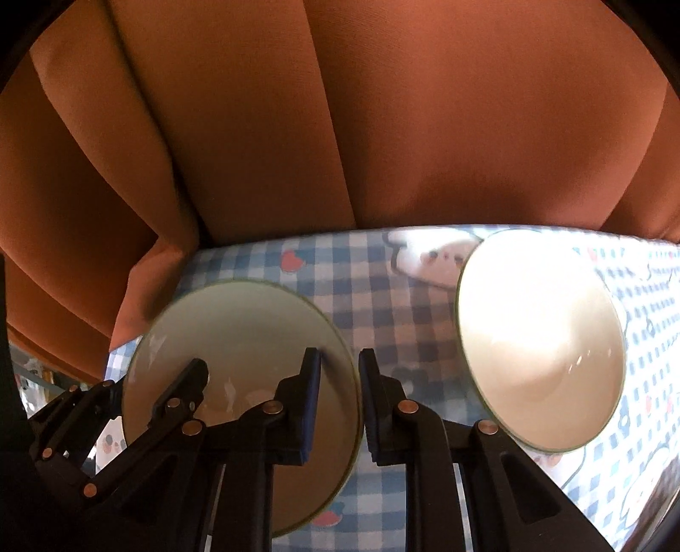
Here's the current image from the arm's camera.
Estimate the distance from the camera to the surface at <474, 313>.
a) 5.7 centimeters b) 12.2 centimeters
b
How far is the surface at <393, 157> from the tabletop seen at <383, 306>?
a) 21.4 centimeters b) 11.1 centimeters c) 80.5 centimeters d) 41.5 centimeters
b
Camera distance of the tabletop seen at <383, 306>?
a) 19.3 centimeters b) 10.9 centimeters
a
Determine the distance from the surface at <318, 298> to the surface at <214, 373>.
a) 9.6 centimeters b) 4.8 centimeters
a
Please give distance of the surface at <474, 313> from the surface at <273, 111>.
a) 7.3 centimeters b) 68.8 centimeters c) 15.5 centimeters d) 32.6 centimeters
c
